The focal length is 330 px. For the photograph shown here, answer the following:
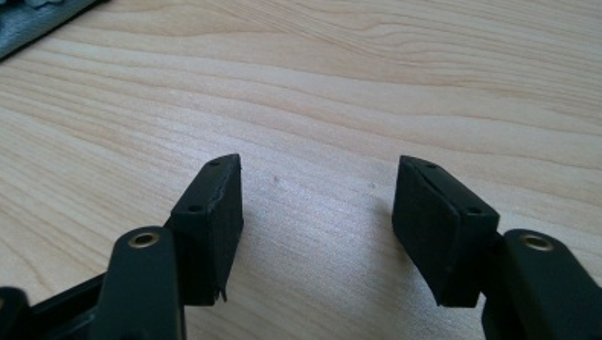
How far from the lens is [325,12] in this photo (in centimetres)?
16.2

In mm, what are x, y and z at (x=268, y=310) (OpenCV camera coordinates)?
(-9, 40, 94)

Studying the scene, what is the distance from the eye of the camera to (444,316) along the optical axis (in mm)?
95

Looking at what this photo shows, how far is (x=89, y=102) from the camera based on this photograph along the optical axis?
130 millimetres

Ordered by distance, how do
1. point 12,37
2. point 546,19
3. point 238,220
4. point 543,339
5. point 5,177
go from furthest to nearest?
1. point 546,19
2. point 12,37
3. point 5,177
4. point 238,220
5. point 543,339

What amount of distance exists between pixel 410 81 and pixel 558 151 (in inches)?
2.36

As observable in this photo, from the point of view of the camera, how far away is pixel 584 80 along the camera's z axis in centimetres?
14.3

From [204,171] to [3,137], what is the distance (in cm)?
9.7

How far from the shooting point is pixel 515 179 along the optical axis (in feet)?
0.387

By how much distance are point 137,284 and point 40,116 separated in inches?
4.44

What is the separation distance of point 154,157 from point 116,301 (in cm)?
7.7

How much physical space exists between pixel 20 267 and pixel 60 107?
0.209 ft

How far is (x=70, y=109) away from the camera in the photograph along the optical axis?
0.421 feet

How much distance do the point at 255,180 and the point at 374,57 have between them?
0.258 feet

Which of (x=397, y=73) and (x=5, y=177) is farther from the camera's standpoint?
(x=397, y=73)

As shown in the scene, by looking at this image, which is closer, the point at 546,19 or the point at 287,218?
the point at 287,218

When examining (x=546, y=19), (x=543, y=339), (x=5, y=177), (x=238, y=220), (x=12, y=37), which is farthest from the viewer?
(x=546, y=19)

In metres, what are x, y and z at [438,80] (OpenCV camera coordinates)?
(0.058, -0.038, 0.141)

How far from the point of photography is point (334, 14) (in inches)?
6.36

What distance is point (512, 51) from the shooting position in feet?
0.497

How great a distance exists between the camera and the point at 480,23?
161mm

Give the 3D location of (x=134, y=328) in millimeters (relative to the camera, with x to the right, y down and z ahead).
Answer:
(-23, 22, 45)

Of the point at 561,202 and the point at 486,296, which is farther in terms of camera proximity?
the point at 561,202
